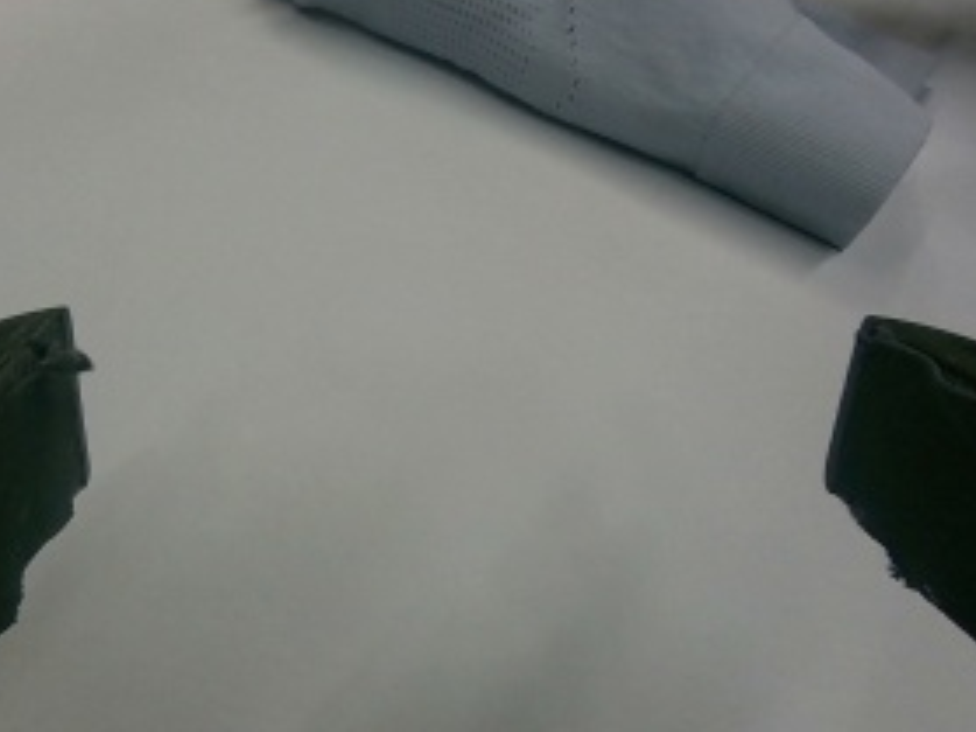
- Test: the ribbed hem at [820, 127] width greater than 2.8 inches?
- No
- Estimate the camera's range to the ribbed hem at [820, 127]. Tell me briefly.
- Looks like 9.3 inches.
